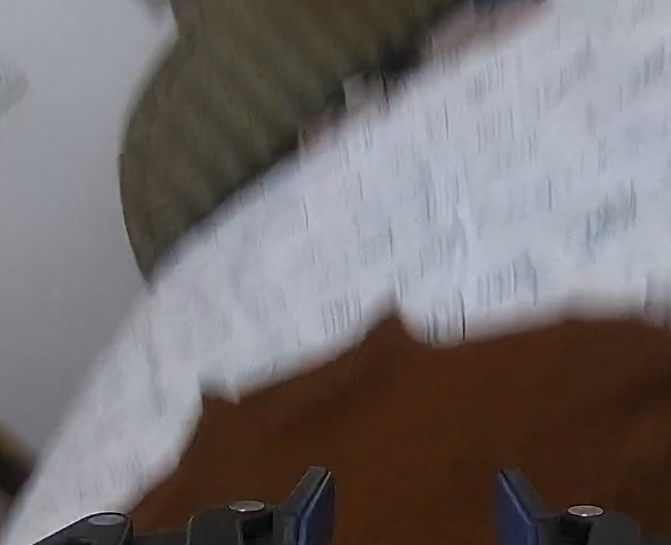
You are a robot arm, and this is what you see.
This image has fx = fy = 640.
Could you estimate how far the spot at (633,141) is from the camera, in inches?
12.7 inches
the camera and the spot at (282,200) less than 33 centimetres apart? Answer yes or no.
No
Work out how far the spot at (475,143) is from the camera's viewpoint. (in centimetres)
47.0 centimetres
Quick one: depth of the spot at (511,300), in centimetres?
29.8 centimetres
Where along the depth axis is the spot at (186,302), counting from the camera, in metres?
0.647 metres
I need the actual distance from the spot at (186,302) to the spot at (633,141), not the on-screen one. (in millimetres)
462 millimetres
